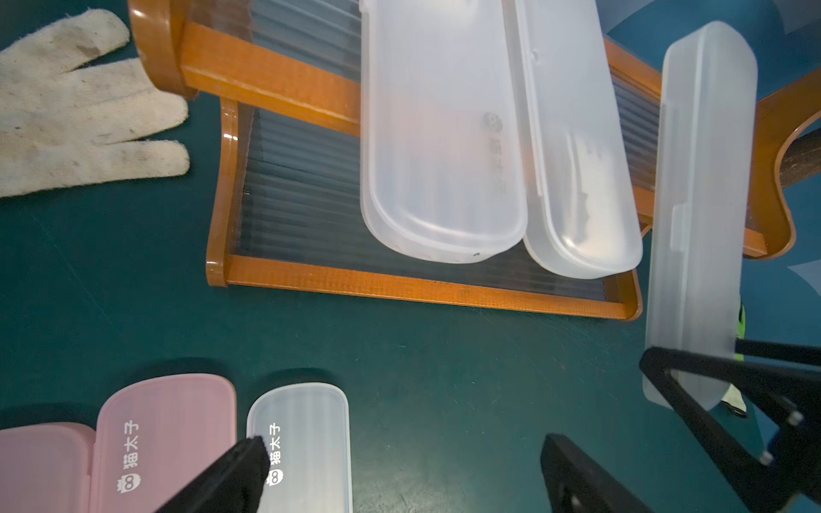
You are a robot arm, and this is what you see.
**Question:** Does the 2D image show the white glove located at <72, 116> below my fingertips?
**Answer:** No

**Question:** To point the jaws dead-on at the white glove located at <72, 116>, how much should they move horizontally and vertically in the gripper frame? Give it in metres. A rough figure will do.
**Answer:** Left: 0.24m / up: 0.09m

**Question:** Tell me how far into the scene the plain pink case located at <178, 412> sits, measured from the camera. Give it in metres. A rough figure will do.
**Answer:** 0.19m

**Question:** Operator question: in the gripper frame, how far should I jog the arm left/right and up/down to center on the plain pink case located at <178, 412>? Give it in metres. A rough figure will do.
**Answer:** Left: 0.15m / down: 0.07m

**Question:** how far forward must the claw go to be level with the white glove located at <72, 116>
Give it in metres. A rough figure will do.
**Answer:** 0.17m

